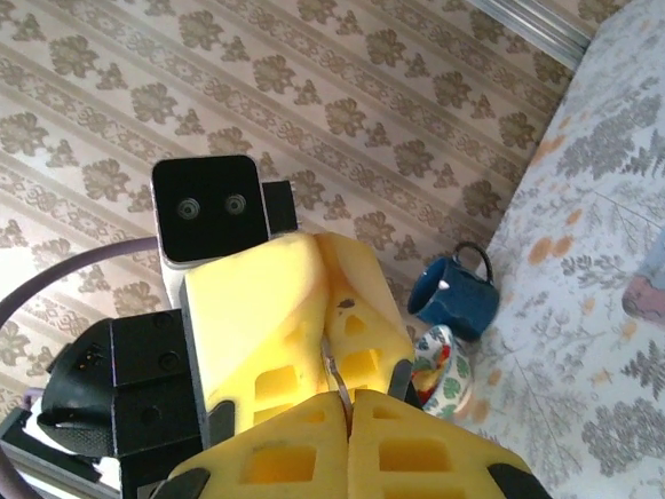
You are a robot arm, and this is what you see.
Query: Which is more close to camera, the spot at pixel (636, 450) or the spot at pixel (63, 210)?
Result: the spot at pixel (636, 450)
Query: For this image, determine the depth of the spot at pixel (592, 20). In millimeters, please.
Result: about 731 millimeters
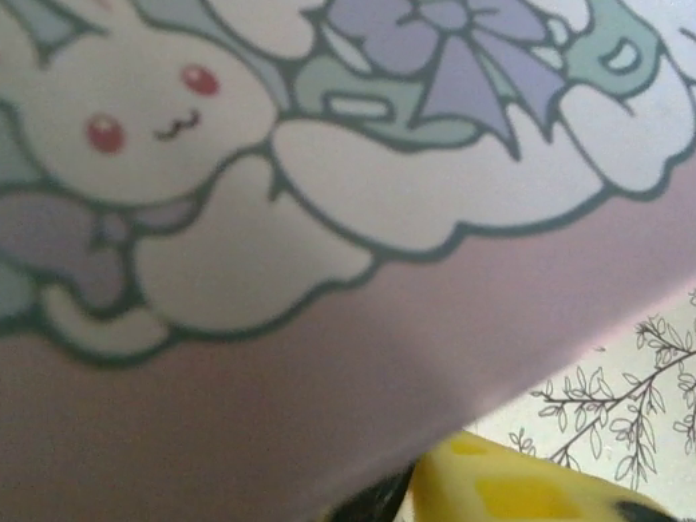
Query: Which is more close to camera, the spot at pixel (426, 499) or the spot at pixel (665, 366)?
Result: the spot at pixel (426, 499)
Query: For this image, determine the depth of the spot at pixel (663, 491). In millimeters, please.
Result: about 133 millimeters
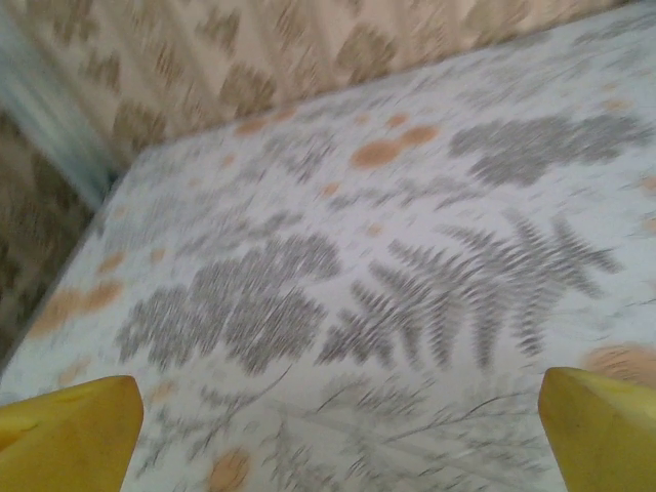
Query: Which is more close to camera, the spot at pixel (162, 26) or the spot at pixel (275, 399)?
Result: the spot at pixel (275, 399)
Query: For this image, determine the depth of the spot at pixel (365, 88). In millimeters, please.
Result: about 438 millimeters
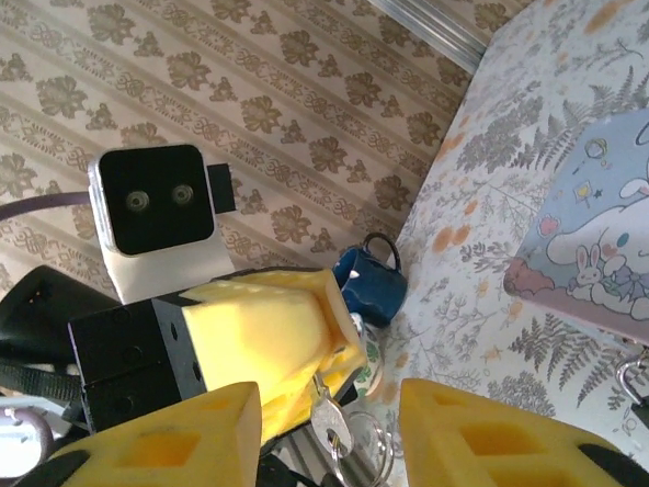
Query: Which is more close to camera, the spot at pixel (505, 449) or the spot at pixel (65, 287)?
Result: the spot at pixel (505, 449)
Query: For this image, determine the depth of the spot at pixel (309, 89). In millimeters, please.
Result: about 756 millimeters
